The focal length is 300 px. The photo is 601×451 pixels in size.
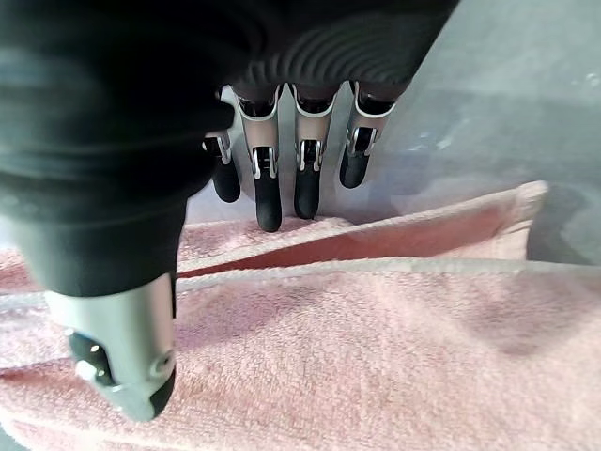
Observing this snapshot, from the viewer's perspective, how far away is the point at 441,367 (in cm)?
13.1

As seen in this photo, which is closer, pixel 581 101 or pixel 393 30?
pixel 393 30

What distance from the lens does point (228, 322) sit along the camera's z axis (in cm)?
13.6

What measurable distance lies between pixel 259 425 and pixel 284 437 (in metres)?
0.011

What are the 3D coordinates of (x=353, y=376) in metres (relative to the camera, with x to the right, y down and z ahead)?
(0.030, 0.059, 0.130)

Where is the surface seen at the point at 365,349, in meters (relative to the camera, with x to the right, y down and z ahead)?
(0.036, 0.049, 0.133)

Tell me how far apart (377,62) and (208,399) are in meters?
0.139

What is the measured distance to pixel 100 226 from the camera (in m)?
0.053

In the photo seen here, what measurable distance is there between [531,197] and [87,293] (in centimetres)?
20.3

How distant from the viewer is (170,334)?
0.078 m

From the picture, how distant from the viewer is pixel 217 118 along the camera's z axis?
0.061 metres

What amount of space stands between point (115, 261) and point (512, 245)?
178 mm

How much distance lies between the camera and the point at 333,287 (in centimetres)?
13.9

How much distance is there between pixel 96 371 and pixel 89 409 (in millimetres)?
85

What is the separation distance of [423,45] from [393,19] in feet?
0.064

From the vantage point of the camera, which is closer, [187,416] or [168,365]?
[168,365]

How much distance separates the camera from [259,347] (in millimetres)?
134

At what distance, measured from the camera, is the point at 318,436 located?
124mm

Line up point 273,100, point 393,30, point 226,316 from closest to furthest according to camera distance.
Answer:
point 393,30, point 273,100, point 226,316

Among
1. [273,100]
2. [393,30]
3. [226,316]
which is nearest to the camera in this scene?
[393,30]

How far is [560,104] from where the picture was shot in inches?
6.07

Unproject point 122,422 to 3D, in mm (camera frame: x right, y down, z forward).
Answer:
(-70, 79, 129)

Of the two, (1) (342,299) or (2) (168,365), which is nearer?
(2) (168,365)
